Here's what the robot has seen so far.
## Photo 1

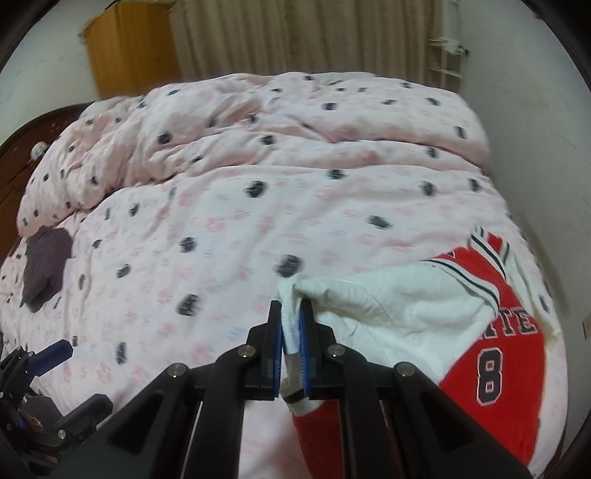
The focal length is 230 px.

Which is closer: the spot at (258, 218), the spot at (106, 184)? spot at (258, 218)
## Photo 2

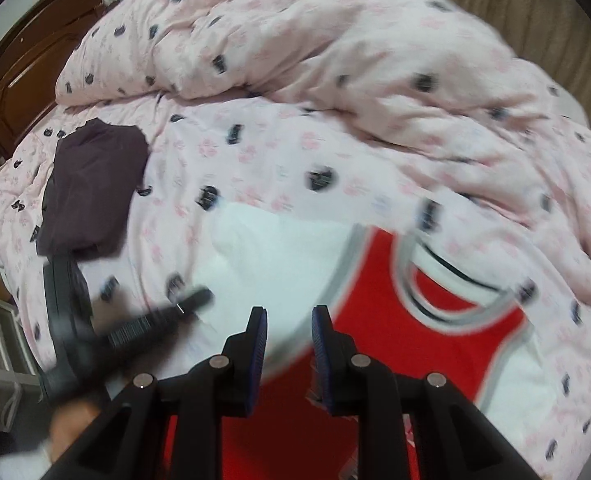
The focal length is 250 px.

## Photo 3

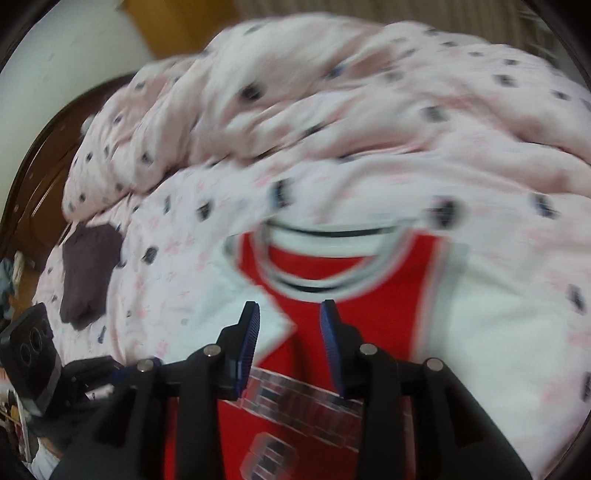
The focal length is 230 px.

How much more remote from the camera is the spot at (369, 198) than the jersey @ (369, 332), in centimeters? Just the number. 3.6
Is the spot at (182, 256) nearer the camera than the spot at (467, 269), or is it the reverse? spot at (467, 269)
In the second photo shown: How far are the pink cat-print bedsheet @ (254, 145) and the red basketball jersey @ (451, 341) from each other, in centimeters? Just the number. 32.7
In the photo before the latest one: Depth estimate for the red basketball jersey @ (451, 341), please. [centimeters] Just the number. 19.6
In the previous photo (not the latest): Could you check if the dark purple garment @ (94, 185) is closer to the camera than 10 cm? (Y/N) N
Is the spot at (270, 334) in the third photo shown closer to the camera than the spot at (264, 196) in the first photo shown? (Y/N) Y
